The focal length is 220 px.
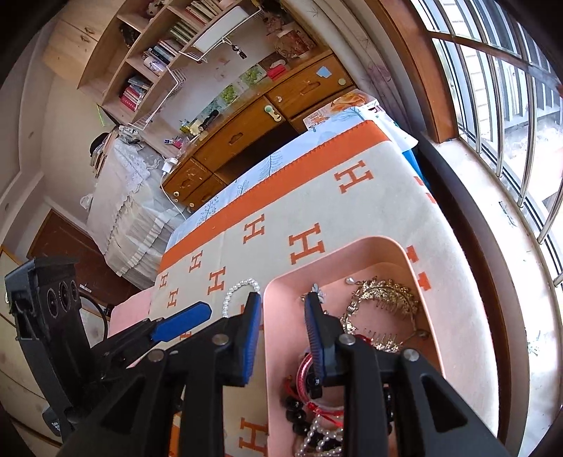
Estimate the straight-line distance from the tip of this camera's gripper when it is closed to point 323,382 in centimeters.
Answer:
6.8

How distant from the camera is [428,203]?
176 mm

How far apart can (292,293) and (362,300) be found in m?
0.073

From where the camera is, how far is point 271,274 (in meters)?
0.271

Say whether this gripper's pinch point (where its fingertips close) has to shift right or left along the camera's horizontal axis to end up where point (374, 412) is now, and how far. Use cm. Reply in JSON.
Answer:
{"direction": "right", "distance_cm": 2.4}

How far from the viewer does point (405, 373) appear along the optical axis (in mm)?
55

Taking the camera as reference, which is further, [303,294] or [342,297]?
[303,294]

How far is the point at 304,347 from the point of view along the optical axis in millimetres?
190

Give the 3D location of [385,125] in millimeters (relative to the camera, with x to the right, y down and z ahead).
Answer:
(236, -268, 401)

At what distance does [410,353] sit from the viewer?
64 mm

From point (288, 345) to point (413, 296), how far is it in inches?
4.56

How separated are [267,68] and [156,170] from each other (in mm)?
983

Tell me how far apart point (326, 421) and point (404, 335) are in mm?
97

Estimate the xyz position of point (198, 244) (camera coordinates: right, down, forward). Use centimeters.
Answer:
(-19.1, 0.4, 46.7)

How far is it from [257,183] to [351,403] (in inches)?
16.67

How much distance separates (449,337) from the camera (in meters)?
0.114

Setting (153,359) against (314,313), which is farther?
(314,313)

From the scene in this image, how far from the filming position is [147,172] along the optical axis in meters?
1.167

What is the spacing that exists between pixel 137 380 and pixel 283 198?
0.313m

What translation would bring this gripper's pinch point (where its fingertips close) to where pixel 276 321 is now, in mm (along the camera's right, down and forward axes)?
(-6, 35, 58)

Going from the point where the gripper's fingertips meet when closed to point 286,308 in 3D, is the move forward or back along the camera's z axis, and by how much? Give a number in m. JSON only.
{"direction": "forward", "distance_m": 0.076}

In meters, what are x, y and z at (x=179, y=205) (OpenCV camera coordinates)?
(-0.677, -0.243, 1.300)

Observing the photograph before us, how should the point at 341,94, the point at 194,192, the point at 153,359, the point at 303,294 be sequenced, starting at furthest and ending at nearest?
the point at 194,192
the point at 341,94
the point at 303,294
the point at 153,359

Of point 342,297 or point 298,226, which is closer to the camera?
point 342,297

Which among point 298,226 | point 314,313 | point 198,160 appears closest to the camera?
point 314,313

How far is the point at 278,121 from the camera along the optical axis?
836 mm

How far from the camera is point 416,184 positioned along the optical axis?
193mm
